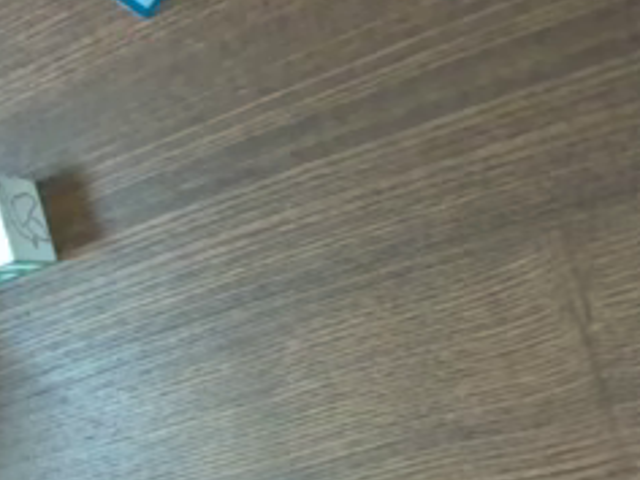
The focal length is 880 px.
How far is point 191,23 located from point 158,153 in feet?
0.146

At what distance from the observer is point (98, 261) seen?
0.304 m

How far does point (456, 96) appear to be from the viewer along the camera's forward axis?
279 millimetres

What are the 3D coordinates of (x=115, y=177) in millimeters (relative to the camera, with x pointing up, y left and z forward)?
(21, 71, 304)

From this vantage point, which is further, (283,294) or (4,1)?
(4,1)

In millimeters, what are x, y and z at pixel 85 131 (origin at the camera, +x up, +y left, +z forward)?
(37, 82, 307)

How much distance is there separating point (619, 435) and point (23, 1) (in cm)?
24.7

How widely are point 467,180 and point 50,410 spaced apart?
0.542ft

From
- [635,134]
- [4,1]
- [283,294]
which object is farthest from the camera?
[4,1]

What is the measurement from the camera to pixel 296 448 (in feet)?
0.942

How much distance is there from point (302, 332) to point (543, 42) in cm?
11.7

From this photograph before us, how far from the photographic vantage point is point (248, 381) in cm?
29.1

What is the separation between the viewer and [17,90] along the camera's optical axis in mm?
313

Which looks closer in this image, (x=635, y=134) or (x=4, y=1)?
(x=635, y=134)

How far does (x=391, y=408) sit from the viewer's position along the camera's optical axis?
0.921 feet

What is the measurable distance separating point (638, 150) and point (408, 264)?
76 mm

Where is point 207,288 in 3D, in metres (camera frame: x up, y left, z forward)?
(-0.017, 0.038, 0.295)

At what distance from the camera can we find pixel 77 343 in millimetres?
305

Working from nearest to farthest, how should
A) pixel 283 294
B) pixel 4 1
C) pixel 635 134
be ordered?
pixel 635 134 < pixel 283 294 < pixel 4 1

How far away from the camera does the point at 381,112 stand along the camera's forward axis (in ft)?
0.933

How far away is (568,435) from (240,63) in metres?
0.158

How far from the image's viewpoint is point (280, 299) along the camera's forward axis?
290 millimetres
